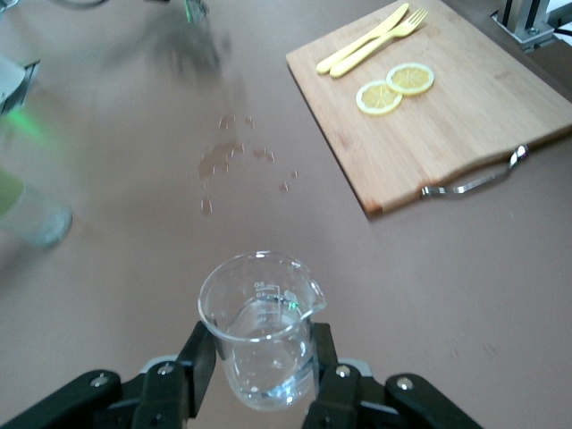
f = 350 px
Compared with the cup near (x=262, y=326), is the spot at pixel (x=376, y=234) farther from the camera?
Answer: yes
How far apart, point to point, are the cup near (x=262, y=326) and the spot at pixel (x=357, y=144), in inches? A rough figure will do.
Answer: 11 inches
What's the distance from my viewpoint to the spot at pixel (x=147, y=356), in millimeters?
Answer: 382 millimeters
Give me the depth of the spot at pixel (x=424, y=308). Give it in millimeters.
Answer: 317 millimeters
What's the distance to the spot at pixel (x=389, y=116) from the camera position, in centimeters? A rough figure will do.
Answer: 42 centimeters
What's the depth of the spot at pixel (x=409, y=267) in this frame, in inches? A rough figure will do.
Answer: 13 inches
